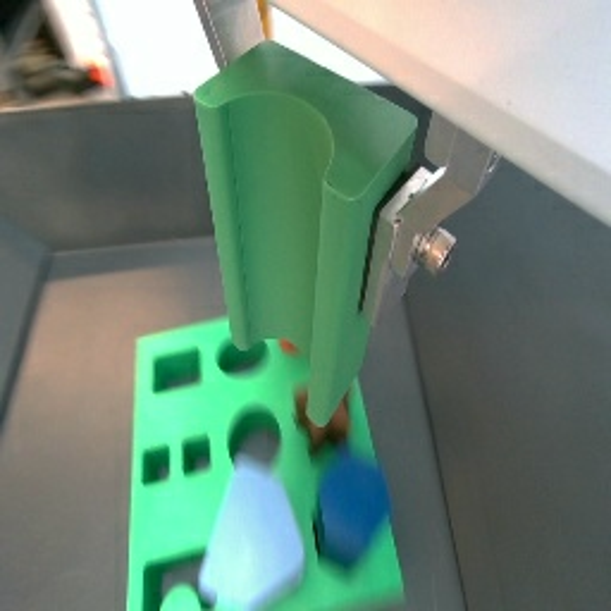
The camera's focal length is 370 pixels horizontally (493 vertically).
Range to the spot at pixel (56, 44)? About 454 mm
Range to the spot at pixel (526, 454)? About 330 mm
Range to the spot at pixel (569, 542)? About 291 mm
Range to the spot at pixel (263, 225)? About 147 mm
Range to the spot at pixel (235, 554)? About 231 mm
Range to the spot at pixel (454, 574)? About 355 mm
